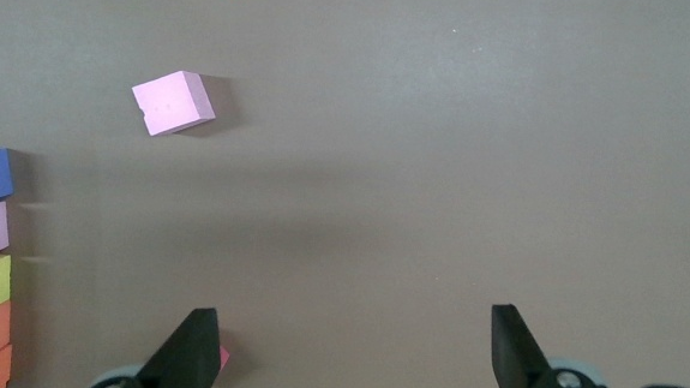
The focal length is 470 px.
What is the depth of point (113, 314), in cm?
61.2
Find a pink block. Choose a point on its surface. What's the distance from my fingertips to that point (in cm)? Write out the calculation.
Where the fingertips would meet: at (356, 311), depth ≈ 16.4 cm
Pink block: at (174, 103), depth ≈ 53.4 cm
Ahead = object depth - fingertip depth = 53.4 - 16.4 = 37.0 cm
Right of the fingertips ≈ -23.4 cm
Down from the fingertips ≈ -10.4 cm
Straight-line distance = √(ahead² + right² + down²) = √(37.0² + (-23.4)² + (-10.4)²) = 45.0 cm
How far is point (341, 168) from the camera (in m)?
0.606
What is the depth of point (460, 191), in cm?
61.4
